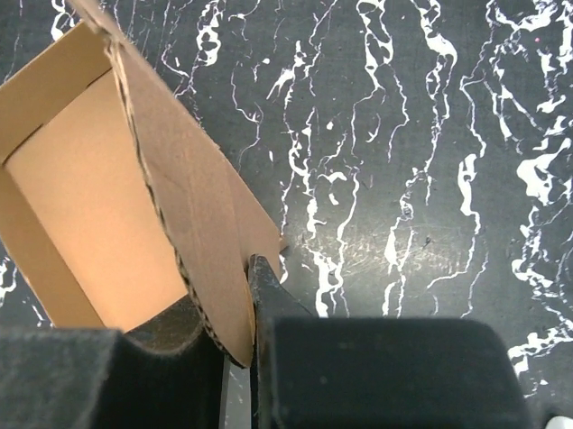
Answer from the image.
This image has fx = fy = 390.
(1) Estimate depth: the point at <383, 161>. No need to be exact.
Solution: 0.35 m
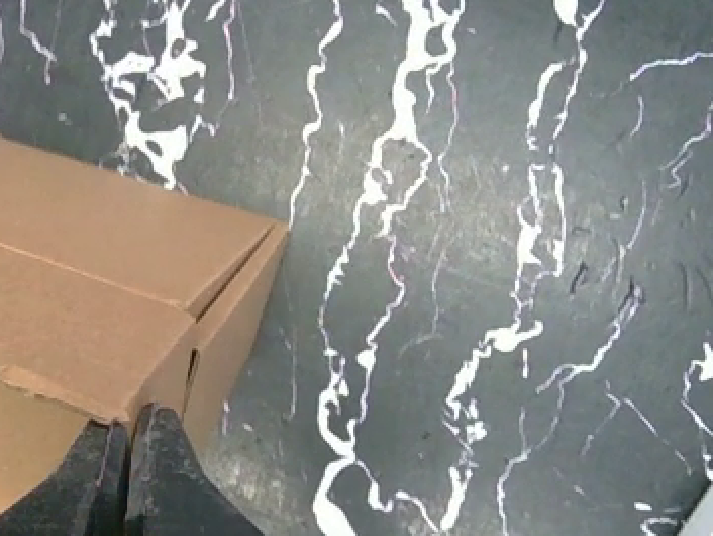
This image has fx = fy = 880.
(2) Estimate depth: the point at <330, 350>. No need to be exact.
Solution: 0.37 m
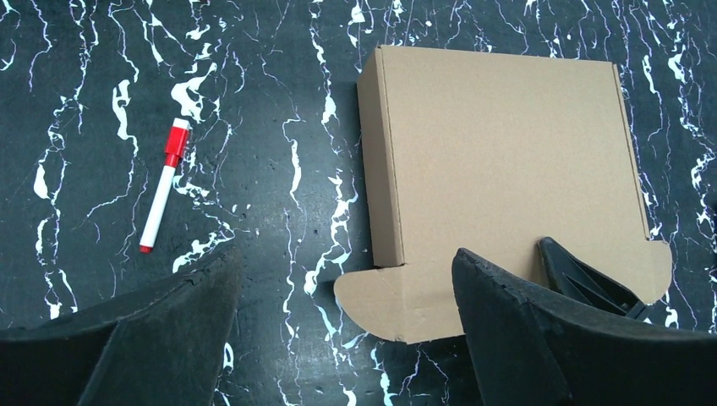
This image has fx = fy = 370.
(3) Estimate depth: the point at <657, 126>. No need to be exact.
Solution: 0.46 m
